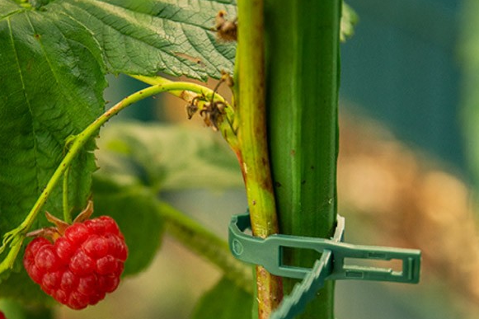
Question: Judging by the image, how wide do you think the red raspberry at (78, 261) is?
Answer: 2.1 cm.

Question: Find the distance between the red raspberry at (78, 261) and the camera.
a. 27.3 cm b. 16.4 cm c. 5.9 cm d. 9.9 cm
Answer: a. 27.3 cm

Question: Looking at this photo, what's the depth of the green plastic plant clip at (334, 245)?
a. 11.6 cm b. 25.2 cm
Answer: b. 25.2 cm

